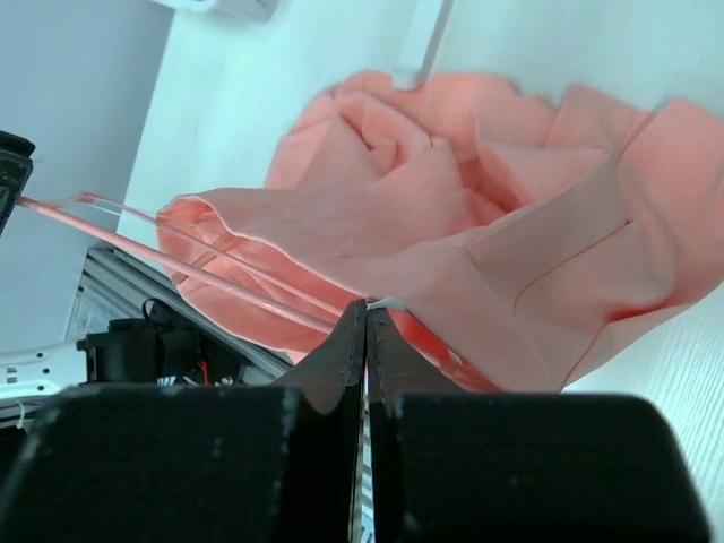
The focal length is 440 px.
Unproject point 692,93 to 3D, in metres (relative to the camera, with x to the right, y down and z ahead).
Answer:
(0.288, -0.152, 0.376)

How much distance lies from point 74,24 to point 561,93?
0.672 meters

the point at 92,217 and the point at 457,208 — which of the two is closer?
the point at 457,208

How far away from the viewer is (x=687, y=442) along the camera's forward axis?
0.353m

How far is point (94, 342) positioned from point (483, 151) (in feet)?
1.537

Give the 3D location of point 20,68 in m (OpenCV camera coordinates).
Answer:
(-0.470, -0.274, 0.603)

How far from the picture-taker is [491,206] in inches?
16.29

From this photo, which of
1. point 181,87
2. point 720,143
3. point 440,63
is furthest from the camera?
point 181,87

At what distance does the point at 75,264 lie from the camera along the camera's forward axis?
754 millimetres

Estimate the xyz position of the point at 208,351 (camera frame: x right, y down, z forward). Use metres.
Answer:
(-0.212, 0.114, 0.602)

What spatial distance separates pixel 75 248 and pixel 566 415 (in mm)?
872

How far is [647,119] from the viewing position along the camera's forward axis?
1.260ft

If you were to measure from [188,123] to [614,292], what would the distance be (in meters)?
0.641

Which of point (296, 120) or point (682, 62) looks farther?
point (296, 120)

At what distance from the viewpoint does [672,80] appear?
0.384 m

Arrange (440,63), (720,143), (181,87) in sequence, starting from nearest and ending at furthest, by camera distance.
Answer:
(720,143)
(440,63)
(181,87)

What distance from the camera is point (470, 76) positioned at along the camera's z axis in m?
0.460

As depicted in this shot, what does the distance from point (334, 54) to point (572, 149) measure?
13.13 inches

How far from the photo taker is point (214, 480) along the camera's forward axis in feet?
0.110

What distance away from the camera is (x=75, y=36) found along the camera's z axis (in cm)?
64.0

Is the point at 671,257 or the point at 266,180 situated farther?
the point at 266,180

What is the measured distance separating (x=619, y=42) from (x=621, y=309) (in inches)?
10.18

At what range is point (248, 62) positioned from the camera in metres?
0.642
